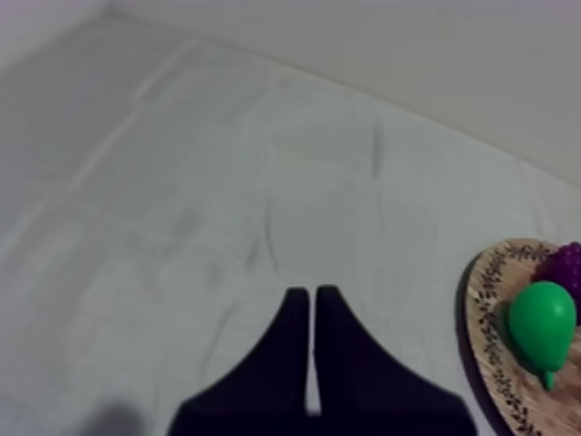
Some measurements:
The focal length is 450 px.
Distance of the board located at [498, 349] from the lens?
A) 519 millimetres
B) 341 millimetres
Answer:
B
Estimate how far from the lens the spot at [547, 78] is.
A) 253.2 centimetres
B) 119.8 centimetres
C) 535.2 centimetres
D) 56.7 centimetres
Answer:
D
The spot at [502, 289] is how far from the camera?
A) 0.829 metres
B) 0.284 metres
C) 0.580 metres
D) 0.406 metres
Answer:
D
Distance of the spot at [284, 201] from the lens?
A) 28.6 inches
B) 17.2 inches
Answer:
B
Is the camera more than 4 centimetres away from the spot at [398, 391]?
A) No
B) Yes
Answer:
B
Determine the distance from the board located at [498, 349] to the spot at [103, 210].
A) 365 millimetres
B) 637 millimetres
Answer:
A
